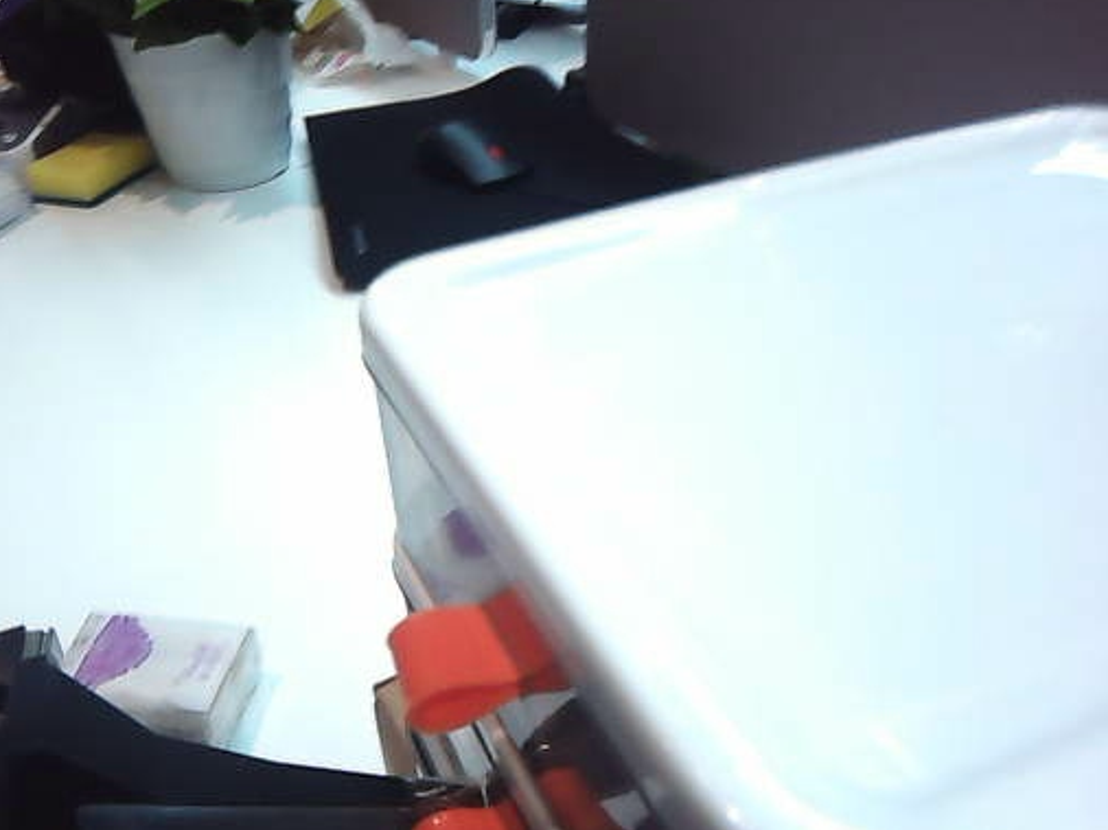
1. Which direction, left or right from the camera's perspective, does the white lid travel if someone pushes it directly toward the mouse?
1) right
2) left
2)
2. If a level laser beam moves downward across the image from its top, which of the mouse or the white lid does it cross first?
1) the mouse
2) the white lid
1)
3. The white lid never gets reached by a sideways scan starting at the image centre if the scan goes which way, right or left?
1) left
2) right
1)
